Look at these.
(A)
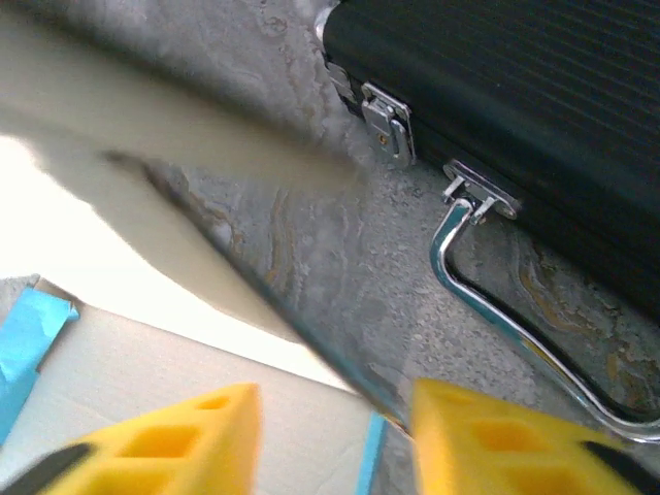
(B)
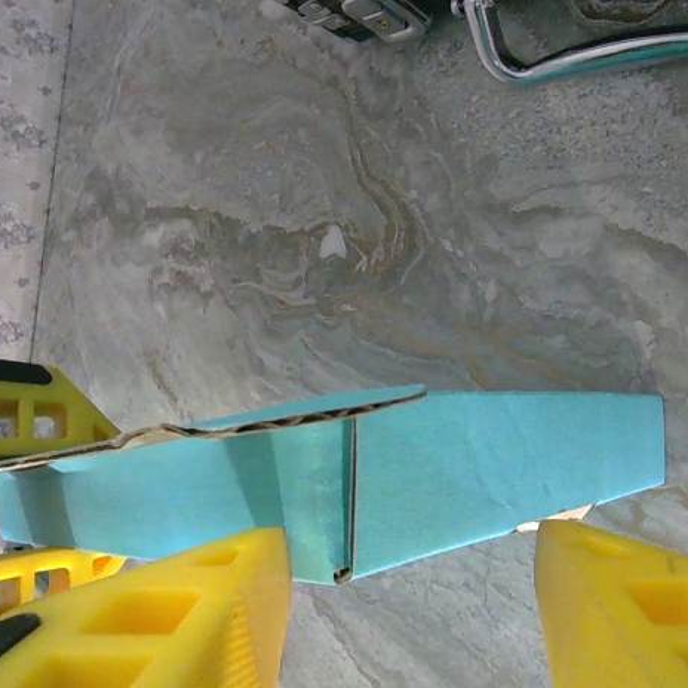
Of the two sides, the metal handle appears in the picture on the right.
